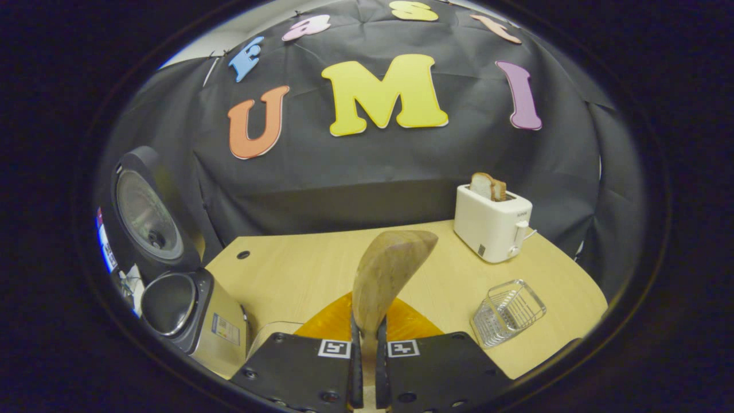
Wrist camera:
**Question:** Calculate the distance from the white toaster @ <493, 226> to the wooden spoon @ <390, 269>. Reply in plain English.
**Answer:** approx 39.4 centimeters

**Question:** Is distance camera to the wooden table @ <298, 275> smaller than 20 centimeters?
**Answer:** No.

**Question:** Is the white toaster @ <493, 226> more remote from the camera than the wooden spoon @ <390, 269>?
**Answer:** Yes.

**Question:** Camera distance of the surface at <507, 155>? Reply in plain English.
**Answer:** I'd estimate 44.3 centimeters.

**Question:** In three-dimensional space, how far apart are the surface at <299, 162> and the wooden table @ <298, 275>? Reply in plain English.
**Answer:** ~41.2 centimeters

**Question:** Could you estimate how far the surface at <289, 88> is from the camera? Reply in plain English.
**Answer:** Approximately 46.9 centimeters.

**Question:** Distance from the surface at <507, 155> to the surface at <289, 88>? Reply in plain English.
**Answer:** About 79.2 centimeters.

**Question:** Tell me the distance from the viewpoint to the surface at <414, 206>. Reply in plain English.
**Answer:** Approximately 60.2 centimeters.

